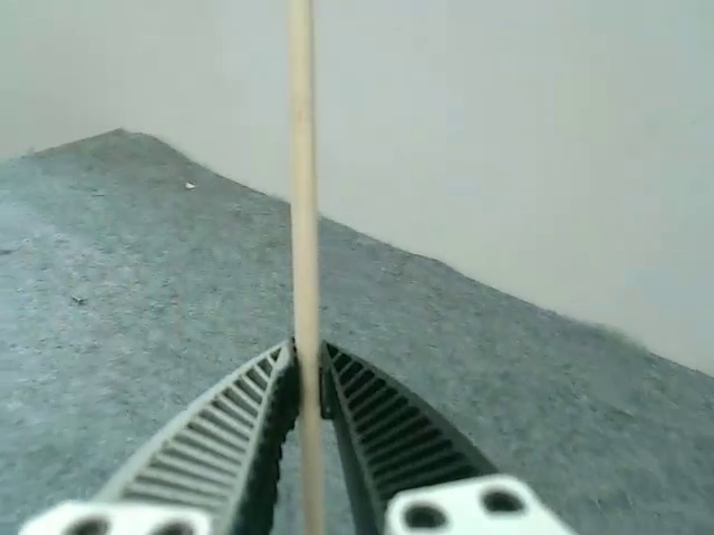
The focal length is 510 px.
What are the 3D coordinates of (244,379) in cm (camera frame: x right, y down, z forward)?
(-2.3, 2.5, 11.1)

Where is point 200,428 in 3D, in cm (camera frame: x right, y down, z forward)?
(-2.8, 3.1, 9.5)

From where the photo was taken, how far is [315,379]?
0.429ft

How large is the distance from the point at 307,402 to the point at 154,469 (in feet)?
0.162

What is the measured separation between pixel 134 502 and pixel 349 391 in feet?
0.153

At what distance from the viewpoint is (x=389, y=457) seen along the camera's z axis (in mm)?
90

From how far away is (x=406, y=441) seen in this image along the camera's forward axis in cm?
9.2

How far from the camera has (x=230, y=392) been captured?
0.106 metres

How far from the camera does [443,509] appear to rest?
0.234 ft

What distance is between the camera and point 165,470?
0.282 feet

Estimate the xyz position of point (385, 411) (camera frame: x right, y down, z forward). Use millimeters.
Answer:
(7, 29, 101)

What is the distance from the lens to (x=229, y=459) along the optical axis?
0.291 feet

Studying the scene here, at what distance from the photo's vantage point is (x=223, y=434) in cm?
9.3

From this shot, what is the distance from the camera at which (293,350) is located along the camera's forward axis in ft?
0.431
